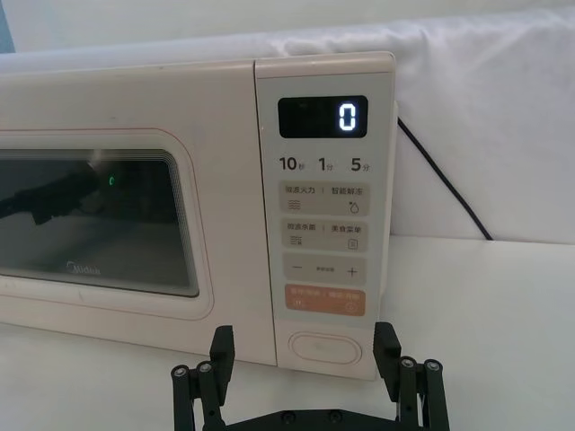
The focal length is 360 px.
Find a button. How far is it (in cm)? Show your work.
Pixel: (325, 345)
Opposite edges: (289, 345), (361, 352)
Span in pixels = √((361 − 289)² + (352 − 345)²) = 72 px
Real span ≈ 5.7 cm
Depth = focal length × real span ÷ span in pixels = 360 × 5.7 ÷ 72 = 28.5 cm
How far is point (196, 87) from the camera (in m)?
0.22
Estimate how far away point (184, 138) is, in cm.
23.6
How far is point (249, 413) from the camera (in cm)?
27.9
